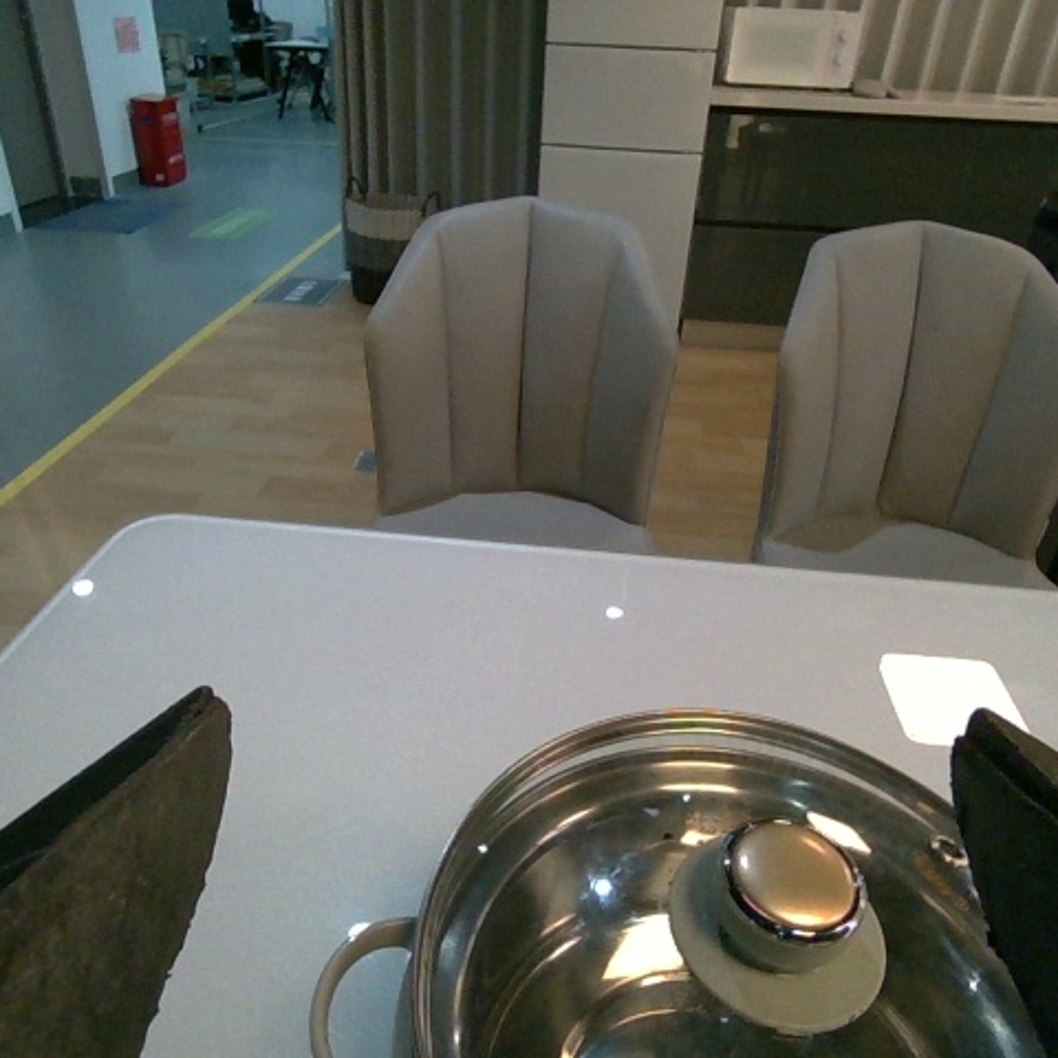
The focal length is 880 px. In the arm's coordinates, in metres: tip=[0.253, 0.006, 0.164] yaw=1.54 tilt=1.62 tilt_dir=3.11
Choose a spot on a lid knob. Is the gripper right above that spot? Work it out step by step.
Lid knob: at (794, 889)
Going straight down, the gripper lands: below the picture
Gap right in the picture ~ 0.087 m
Gap up in the picture ~ 0.112 m
Picture right, in the arm's axes = (cos(yaw), sin(yaw)) = (cos(1.54), sin(1.54)) = (0.031, 1.000)
Picture up, in the arm's axes = (-sin(yaw), cos(yaw)) = (-1.000, 0.031)
Move = gap right * picture right + gap up * picture up = 0.087 * (0.031, 1.000) + 0.112 * (-1.000, 0.031) = (-0.109, 0.090) m
Target = tip + move = (0.253, 0.006) + (-0.109, 0.090) = (0.144, 0.096) m
Distance to move = sqrt((-0.109)**2 + 0.090**2) = 0.141 m
Lined up (within 0.02 m)? 0.141 >= 0.02, so no
